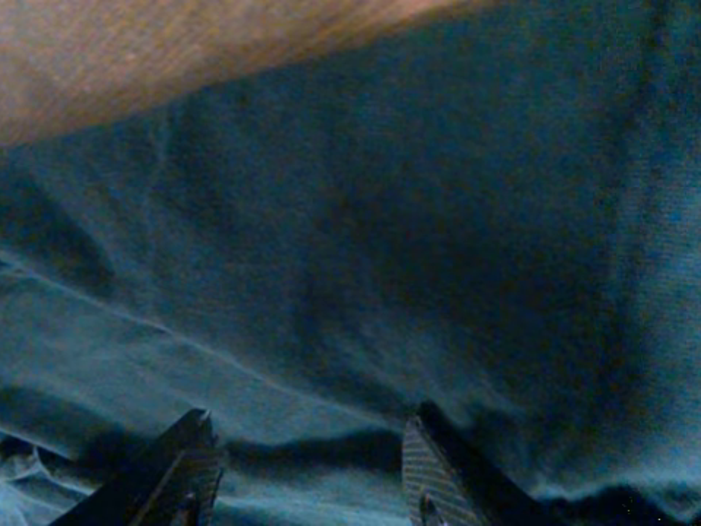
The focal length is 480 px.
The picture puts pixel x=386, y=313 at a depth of 10.4 cm.
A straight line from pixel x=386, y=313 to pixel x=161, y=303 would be 6.3 cm long.
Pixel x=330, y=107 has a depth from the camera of 9.0 cm.
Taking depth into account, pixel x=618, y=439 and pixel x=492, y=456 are 2.5 cm apart.
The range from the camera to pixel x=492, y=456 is 10.5 cm.
